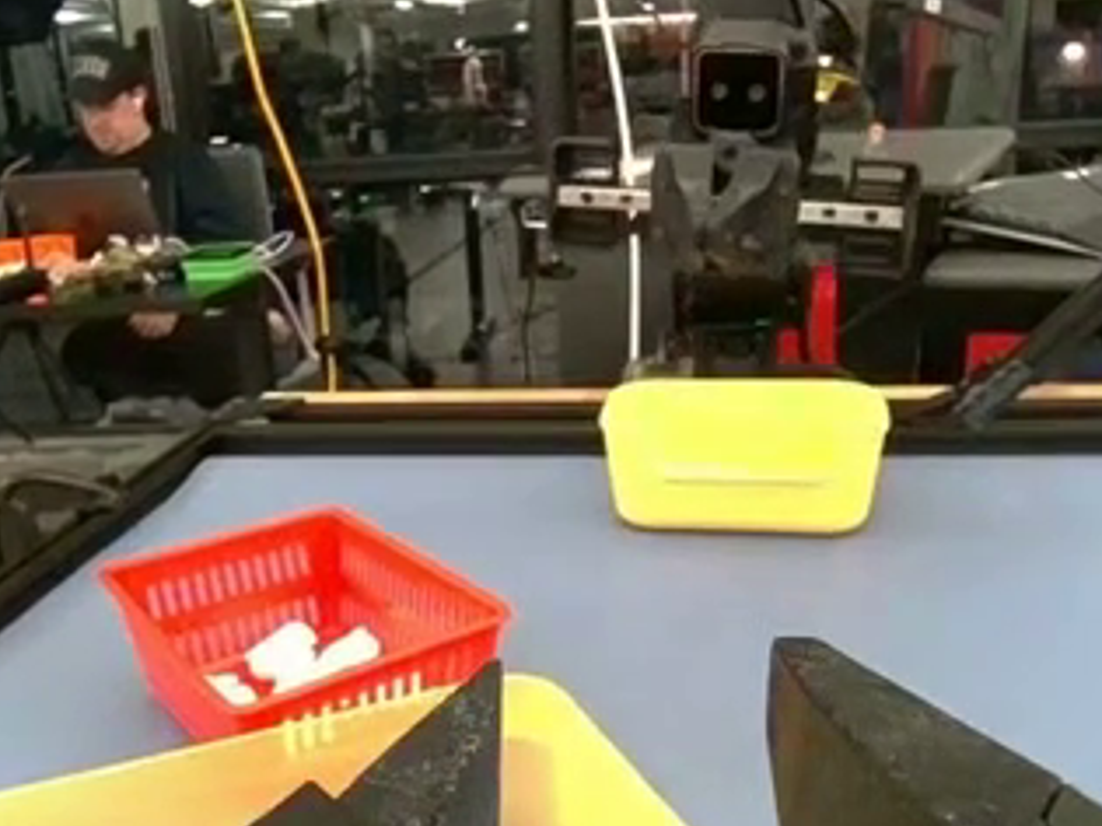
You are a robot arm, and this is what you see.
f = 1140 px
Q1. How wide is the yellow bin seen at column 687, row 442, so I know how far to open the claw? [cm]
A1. 14.3 cm

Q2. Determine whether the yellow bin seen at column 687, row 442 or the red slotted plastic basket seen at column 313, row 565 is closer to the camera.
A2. the red slotted plastic basket

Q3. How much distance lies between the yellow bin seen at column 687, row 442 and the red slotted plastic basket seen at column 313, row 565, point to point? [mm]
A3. 259 mm

